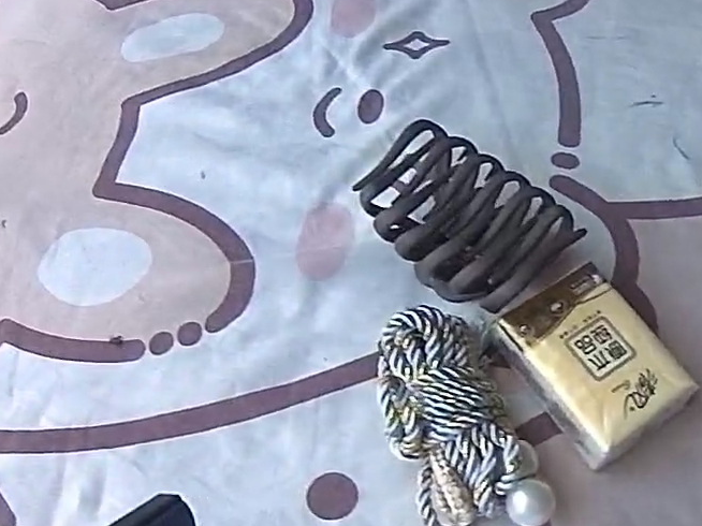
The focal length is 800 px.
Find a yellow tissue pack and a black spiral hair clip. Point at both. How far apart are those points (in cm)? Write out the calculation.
Yellow tissue pack: pixel (597, 377), depth ≈ 32.5 cm
Black spiral hair clip: pixel (468, 227), depth ≈ 33.9 cm
Difference in the image plane ≈ 8.2 cm
Depth difference = 33.9 − 32.5 = 1.4 cm
Total distance = √(difference in the image plane² + depth difference²) = √(8.2² + 1.4²) = 8.3 cm
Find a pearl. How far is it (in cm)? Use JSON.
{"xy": [530, 503], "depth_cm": 29.7}
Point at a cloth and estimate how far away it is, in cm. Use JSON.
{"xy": [205, 135], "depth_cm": 42.0}
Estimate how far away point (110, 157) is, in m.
0.41
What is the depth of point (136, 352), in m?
0.35
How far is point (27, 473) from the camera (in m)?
0.33
